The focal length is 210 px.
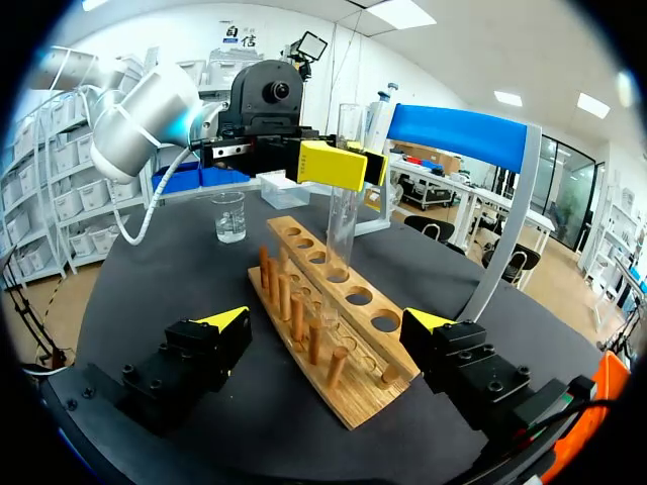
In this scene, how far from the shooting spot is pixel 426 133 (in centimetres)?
25.9

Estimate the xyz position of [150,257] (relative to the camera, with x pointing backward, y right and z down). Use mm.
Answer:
(-296, -334, 40)

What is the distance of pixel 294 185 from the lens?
1.739 feet

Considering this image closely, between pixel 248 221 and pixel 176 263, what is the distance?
199 millimetres

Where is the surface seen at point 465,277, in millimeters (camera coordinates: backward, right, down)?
(-327, 252, 76)

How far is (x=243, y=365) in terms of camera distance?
170 mm

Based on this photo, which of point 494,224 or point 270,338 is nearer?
point 270,338

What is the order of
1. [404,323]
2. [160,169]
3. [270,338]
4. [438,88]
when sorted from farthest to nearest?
1. [438,88]
2. [160,169]
3. [270,338]
4. [404,323]

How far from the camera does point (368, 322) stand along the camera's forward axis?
135 millimetres

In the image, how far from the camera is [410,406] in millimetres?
138

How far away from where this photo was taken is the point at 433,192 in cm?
302.2

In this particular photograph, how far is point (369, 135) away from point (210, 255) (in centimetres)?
33.2

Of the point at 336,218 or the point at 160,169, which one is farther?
the point at 160,169

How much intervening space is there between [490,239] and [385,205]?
2969 millimetres

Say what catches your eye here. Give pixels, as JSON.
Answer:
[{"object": "wooden rack", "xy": [324, 323]}, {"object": "beaker", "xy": [229, 216]}, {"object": "clear test tube", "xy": [342, 224]}]

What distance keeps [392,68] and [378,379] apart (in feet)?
12.472

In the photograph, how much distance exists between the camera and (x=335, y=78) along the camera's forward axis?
2.161m

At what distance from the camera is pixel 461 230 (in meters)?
1.644
